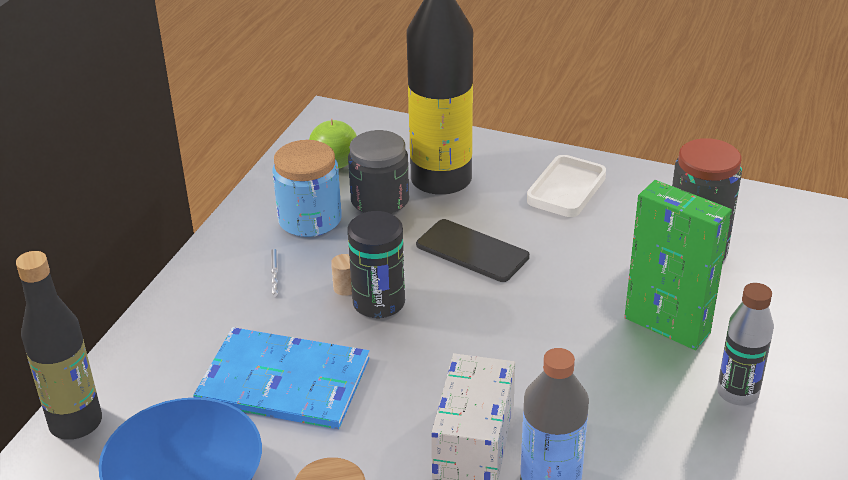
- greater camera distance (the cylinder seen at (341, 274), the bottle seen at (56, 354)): The cylinder.
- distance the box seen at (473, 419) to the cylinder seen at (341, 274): 33 cm.
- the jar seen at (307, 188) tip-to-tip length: 13 cm.
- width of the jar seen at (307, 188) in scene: 8 cm.
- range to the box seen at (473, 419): 126 cm.
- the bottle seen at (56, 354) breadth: 6 cm.
